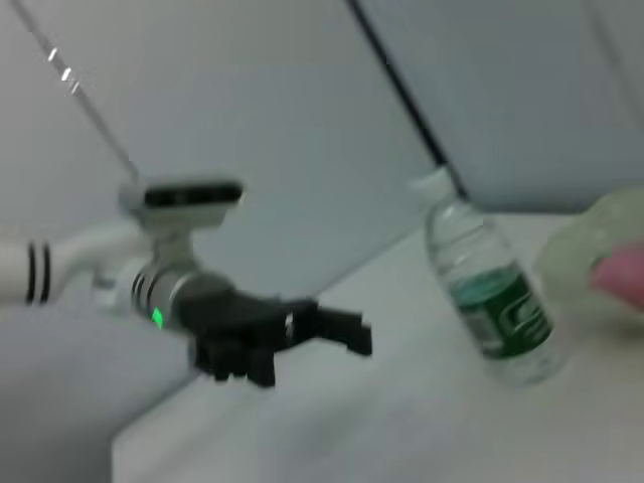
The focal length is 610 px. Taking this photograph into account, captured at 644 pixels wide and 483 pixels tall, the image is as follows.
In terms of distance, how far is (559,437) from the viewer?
1.298ft

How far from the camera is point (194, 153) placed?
2.748ft

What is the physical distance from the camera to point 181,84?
83.2 cm

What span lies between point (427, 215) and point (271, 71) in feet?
1.663

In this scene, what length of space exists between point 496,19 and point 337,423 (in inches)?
17.56

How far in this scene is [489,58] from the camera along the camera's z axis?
70.3 centimetres

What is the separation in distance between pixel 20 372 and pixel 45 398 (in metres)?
0.045

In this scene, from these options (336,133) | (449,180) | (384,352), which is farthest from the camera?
(336,133)

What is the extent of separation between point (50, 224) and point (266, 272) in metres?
0.287

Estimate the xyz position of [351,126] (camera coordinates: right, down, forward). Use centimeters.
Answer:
(3.4, -17.7, 92.0)

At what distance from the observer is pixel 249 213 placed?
86.7 cm

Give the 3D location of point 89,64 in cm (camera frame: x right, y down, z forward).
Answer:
(-30.8, -23.0, 79.2)

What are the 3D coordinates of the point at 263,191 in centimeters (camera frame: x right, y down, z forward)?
(-9.4, -7.4, 87.4)

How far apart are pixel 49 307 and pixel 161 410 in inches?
7.60

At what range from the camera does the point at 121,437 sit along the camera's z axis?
78.8 cm

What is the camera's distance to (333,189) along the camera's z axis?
2.994 ft

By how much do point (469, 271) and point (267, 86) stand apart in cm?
53.4

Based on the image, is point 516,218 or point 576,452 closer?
point 576,452

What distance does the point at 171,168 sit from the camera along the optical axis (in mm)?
827

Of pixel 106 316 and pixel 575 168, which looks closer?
pixel 575 168

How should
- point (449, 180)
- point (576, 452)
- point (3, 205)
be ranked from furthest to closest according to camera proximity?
point (3, 205) > point (449, 180) > point (576, 452)

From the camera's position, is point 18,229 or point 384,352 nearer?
point 384,352

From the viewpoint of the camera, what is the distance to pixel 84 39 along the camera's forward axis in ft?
2.592
